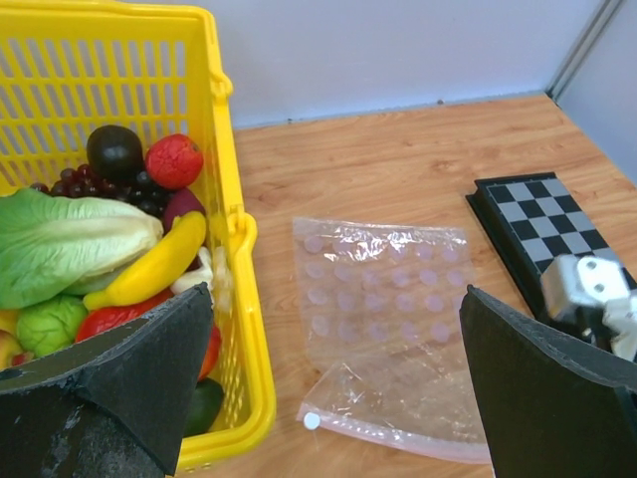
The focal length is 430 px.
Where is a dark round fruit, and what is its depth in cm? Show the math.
Position in the image: (113, 144)
Endpoints: (115, 125), (115, 181)
Size in pixels = 181 - 125 = 56 px
Real size ≈ 6.5 cm
Distance = focal length * real size / size in pixels = 430 * 6.5 / 56 = 49.9 cm
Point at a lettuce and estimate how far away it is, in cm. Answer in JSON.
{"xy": [43, 243], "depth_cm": 38.9}
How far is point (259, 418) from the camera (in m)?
0.227
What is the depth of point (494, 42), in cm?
79.8
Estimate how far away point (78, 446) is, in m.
0.071
